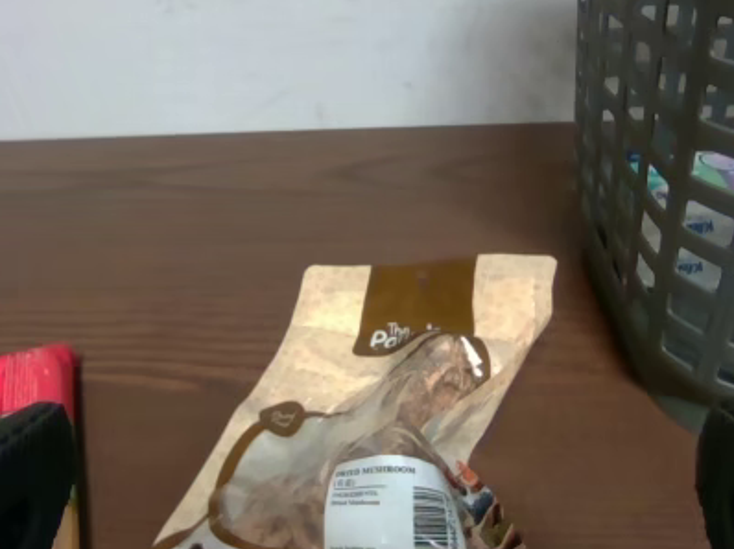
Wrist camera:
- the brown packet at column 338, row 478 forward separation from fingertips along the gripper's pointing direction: 8.7 cm
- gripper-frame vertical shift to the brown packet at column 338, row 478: down by 10.9 cm
